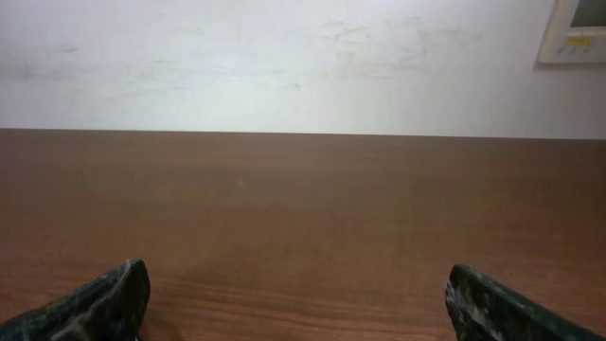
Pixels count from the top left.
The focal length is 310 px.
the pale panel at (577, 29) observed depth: 0.48 metres.
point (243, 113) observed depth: 0.63 metres.
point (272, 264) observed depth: 0.33 metres.
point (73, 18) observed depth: 0.58 metres.
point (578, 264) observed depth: 0.32 metres.
